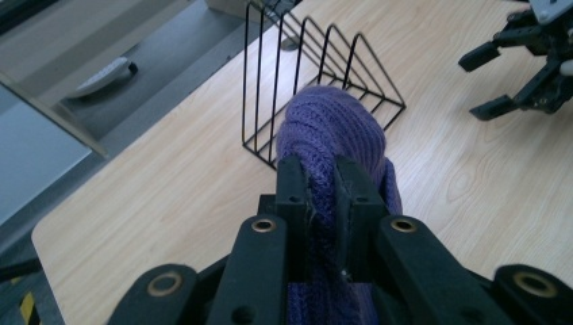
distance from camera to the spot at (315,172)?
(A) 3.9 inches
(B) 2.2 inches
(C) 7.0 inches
A
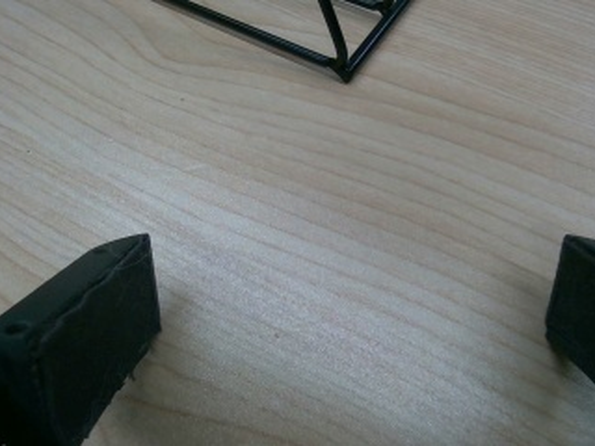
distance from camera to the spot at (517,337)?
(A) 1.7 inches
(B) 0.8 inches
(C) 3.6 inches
C
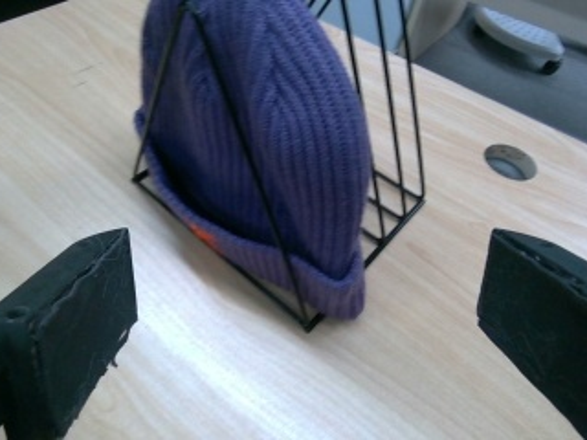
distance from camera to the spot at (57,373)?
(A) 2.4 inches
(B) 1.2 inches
A
